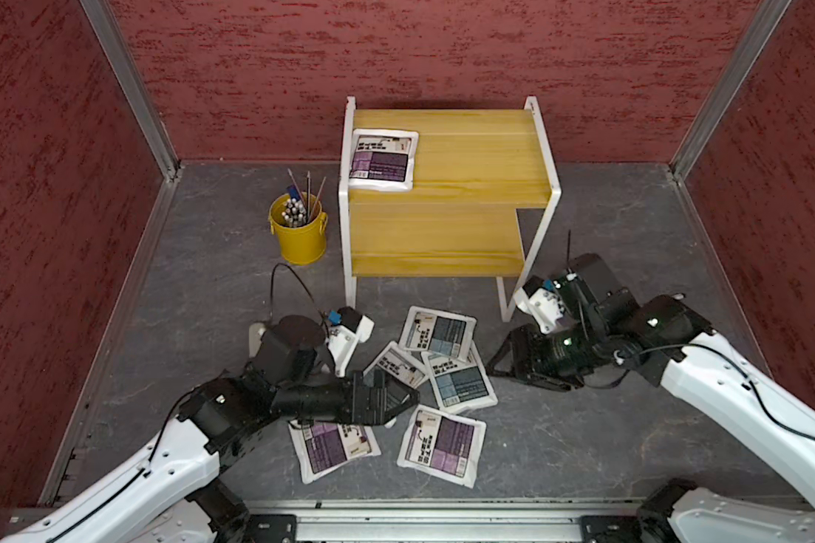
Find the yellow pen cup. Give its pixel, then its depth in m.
(304, 244), 1.027 m
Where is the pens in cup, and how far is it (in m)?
(297, 213), 0.925 m
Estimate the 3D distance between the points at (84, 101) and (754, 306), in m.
1.296
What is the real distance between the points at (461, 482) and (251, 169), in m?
0.787
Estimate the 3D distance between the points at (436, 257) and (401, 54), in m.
0.419
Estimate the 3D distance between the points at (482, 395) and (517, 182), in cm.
37.4
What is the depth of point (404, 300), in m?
1.013
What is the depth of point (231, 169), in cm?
122.4
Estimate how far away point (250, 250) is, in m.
1.071
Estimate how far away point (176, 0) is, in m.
0.966
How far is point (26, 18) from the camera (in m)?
0.793
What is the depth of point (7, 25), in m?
0.762
